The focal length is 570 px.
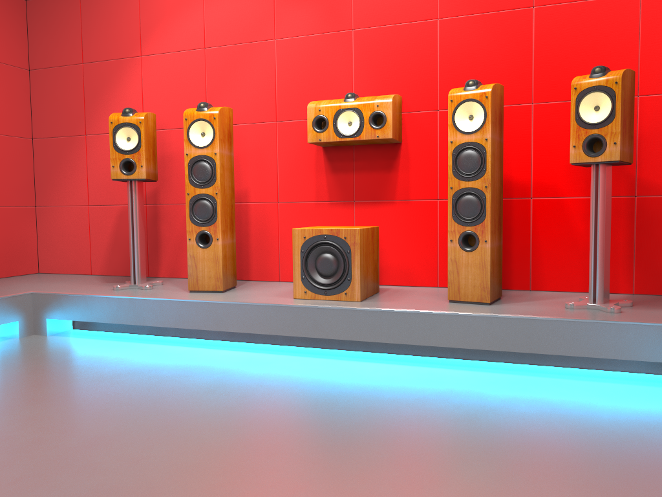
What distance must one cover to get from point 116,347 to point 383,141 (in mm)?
1820

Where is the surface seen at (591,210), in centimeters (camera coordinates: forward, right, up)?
(253, 115, 17)

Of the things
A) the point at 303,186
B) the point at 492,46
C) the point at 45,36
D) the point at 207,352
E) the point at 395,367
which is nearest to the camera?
the point at 395,367

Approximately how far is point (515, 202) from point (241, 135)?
5.67ft

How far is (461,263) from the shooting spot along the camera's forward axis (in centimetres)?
271

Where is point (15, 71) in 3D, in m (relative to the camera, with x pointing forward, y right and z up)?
(4.11, -2.26, 1.27)

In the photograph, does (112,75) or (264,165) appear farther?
(112,75)

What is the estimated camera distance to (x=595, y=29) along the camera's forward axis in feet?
9.57

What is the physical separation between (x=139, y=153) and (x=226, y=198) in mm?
584

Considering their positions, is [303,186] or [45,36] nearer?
[303,186]

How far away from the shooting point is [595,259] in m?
2.55

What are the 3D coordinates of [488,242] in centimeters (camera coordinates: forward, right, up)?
(264, 73, 3)

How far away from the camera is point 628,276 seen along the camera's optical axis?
2942 mm

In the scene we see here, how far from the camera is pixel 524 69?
3.05 metres

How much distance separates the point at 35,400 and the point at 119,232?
2.03 m

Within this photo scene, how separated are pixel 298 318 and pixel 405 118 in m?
1.34

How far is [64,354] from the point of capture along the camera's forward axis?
285 cm

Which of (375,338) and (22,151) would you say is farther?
(22,151)

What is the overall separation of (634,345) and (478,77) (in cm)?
163

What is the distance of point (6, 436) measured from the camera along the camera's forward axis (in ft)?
5.95

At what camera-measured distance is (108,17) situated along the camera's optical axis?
3.94m

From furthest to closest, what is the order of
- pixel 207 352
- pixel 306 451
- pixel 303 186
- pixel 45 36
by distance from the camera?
pixel 45 36 > pixel 303 186 > pixel 207 352 > pixel 306 451

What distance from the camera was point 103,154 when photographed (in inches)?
159
